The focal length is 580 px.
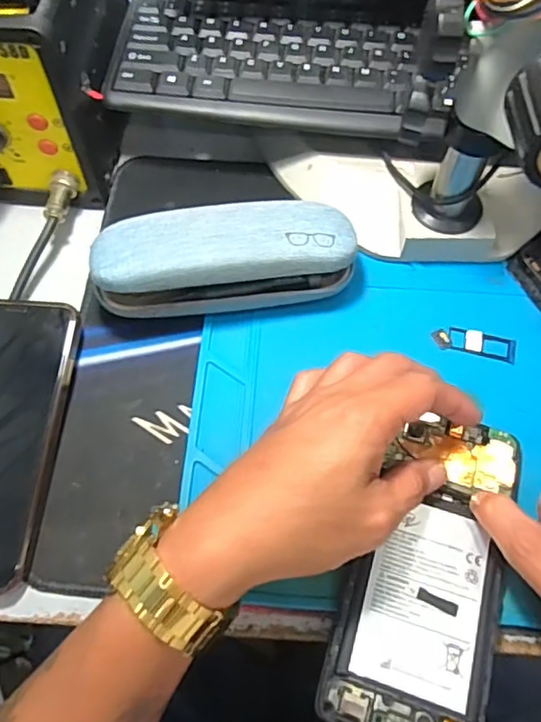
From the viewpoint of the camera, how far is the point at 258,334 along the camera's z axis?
358 mm

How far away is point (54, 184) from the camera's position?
1.212 ft

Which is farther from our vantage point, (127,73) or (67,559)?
(127,73)

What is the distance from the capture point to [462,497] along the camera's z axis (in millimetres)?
311

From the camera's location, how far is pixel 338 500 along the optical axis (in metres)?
0.251

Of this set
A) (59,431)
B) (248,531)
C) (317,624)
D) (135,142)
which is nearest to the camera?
(248,531)

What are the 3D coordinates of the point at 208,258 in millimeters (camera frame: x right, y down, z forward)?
(-35, -58, 322)

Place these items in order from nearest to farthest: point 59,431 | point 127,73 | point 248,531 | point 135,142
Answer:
1. point 248,531
2. point 59,431
3. point 127,73
4. point 135,142

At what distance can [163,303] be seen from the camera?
1.147 ft

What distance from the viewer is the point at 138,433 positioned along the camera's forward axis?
33.4 centimetres

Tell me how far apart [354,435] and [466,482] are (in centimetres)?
9.1

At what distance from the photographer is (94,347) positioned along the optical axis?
358 millimetres

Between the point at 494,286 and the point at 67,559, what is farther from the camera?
the point at 494,286

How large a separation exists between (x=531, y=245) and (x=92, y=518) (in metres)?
0.316

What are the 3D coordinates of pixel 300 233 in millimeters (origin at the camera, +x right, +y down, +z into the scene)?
(17, -74, 332)

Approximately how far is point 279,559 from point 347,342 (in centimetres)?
15.3

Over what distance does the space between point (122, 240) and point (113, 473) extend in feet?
0.433

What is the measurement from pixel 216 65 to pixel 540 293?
0.847 ft

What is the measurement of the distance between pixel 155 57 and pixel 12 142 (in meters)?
0.110

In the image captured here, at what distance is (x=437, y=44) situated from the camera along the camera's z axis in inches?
9.79

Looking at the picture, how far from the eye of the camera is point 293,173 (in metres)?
0.402

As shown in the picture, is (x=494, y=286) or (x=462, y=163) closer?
(x=462, y=163)

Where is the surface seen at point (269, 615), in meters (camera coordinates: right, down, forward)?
(-0.001, 0.127, 0.300)
